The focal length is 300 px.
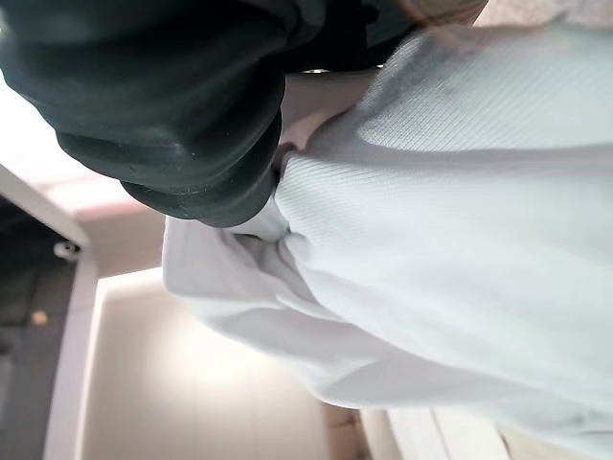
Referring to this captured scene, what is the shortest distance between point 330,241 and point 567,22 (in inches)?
3.44

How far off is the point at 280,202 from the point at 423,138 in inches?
1.52

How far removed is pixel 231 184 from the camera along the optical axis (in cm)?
6.4

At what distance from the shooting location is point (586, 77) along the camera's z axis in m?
0.08

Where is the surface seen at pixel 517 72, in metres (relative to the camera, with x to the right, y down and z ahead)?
(0.060, -0.047, 0.082)

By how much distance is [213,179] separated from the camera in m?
0.06

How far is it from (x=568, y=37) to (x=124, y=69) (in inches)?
4.27

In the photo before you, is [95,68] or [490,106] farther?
[490,106]

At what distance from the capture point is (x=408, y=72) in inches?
2.43

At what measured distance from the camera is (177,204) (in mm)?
67

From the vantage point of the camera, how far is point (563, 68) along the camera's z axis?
80mm

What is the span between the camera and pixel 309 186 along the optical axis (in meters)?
0.07

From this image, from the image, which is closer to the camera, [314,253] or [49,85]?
[49,85]

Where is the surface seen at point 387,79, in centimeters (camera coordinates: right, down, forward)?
(1.9, -3.5, 6.4)

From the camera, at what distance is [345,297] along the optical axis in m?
0.09

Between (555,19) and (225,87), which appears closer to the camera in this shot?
(225,87)

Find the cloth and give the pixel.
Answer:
[450, 241]
